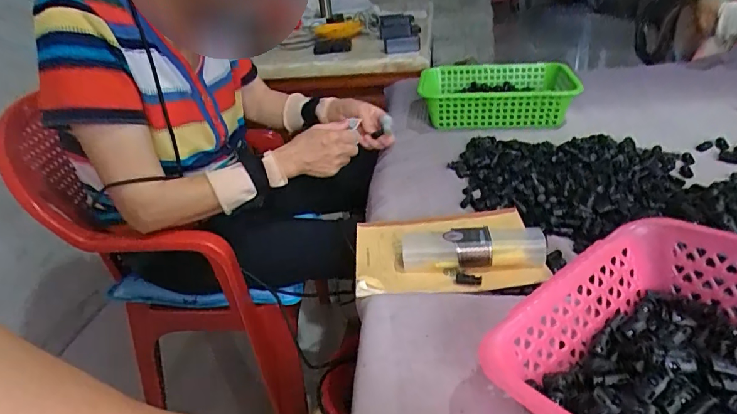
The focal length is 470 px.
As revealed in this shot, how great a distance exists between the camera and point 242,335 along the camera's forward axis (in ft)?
2.708

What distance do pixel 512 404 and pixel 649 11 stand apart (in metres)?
1.364

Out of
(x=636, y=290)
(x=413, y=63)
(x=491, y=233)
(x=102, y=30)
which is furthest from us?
(x=413, y=63)

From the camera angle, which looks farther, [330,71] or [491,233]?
[330,71]

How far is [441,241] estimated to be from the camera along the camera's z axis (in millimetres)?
533

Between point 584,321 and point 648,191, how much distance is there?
0.344 meters

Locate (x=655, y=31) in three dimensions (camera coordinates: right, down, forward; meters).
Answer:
(0.809, -0.495, 1.321)

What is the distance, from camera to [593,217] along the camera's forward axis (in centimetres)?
58.7

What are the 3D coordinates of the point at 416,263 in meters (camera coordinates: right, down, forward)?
(0.054, 0.064, 0.526)

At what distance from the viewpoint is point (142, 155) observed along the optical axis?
69.1cm

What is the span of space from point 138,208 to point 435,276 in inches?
17.06

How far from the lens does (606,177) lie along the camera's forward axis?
24.65 inches

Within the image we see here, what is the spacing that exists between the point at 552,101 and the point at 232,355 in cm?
72.9

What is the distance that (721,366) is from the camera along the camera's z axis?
30.9cm

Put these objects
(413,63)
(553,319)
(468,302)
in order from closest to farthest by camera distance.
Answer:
(553,319)
(468,302)
(413,63)

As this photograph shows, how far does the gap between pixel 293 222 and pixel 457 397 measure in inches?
20.64

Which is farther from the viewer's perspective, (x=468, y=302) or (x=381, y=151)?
(x=381, y=151)

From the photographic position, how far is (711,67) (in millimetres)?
1074

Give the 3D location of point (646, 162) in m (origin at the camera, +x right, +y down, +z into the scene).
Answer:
(0.410, -0.065, 0.688)

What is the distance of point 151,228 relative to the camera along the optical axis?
0.687 meters

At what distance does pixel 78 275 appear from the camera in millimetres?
1284

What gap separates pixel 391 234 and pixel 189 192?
316 mm

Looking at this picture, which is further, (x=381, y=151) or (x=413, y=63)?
(x=413, y=63)
